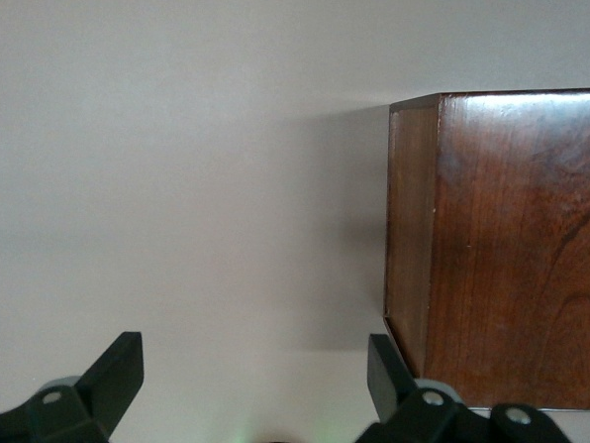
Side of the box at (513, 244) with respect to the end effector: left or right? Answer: right
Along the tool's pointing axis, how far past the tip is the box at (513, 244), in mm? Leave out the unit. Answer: 227
